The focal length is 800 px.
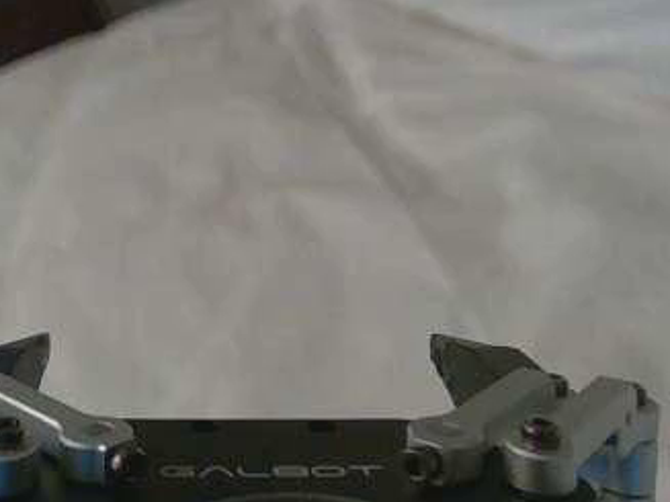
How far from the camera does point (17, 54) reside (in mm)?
2675

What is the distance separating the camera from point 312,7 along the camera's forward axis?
874 millimetres

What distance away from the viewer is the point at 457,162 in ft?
1.579

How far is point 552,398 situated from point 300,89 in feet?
1.715

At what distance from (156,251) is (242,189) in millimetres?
72

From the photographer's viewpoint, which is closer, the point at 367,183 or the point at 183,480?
the point at 183,480

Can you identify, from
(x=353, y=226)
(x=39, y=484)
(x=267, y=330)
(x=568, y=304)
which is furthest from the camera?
(x=353, y=226)

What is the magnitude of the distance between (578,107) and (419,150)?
98 millimetres

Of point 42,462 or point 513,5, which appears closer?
point 42,462

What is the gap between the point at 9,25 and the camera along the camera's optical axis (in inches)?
103.52

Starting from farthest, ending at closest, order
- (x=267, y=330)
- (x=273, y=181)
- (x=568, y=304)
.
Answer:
(x=273, y=181)
(x=267, y=330)
(x=568, y=304)

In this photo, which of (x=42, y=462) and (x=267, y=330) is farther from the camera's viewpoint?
(x=267, y=330)

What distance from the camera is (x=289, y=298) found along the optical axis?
0.418 meters

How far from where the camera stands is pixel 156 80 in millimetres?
804

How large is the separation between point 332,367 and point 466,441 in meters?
0.232

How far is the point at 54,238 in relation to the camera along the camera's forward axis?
560 millimetres

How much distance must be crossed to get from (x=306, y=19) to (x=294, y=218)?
0.441m

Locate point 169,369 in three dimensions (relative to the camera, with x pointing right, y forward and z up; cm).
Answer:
(-8.3, 39.9, -5.9)

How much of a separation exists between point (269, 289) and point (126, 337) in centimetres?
8.2

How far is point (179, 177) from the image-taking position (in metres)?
0.573

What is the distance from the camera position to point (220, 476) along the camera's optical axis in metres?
0.133

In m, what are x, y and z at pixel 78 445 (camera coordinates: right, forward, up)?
(-0.041, 0.129, -0.032)

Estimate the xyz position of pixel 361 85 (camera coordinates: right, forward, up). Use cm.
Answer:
(2.0, 64.1, 13.2)
